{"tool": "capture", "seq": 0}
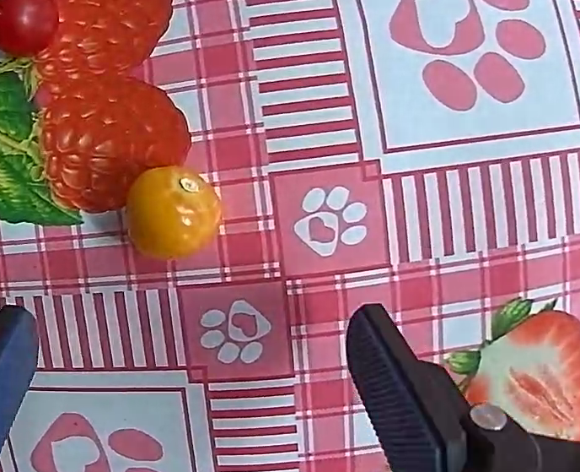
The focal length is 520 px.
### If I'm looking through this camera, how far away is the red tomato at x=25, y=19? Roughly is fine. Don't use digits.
One hundred twenty millimetres

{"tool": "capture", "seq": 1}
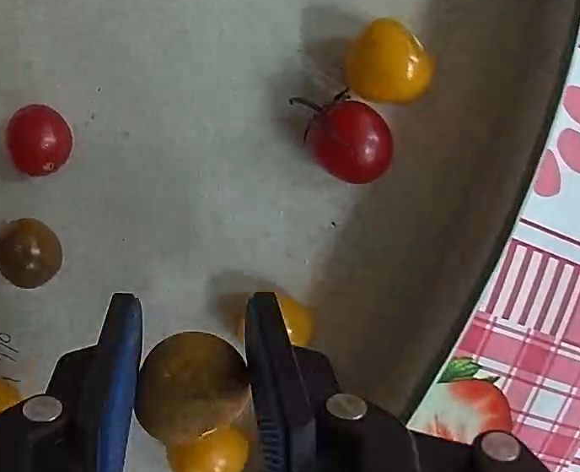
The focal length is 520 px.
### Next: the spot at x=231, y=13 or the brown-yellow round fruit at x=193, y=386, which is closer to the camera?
The brown-yellow round fruit at x=193, y=386

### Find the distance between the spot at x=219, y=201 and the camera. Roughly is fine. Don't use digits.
One hundred fifty-eight millimetres

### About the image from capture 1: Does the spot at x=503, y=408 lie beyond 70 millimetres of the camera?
Yes

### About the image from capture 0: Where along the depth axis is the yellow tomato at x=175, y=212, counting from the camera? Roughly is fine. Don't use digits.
One hundred twenty-two millimetres

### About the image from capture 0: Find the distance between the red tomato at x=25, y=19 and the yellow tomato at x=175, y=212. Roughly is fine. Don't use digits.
Seventy millimetres

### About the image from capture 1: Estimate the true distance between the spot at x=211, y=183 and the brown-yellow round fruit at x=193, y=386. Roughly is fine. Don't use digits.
Seventy-one millimetres

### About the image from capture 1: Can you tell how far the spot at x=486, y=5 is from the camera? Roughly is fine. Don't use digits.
One hundred forty-seven millimetres

